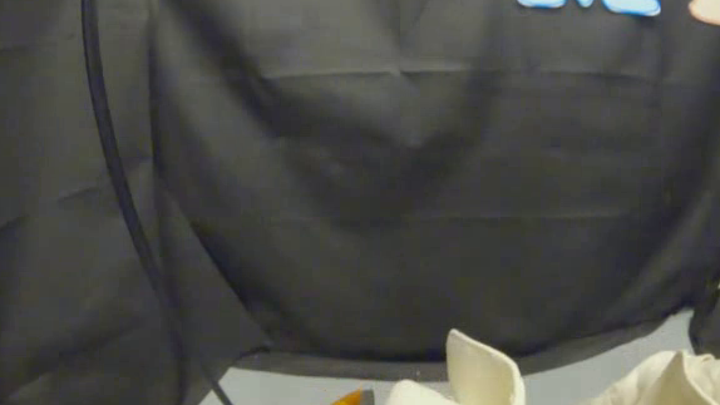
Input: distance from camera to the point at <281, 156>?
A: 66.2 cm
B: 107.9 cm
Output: A
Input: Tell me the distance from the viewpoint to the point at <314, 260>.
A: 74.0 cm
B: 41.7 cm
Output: A
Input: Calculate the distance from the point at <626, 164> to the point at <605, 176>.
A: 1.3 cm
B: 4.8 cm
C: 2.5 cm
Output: B
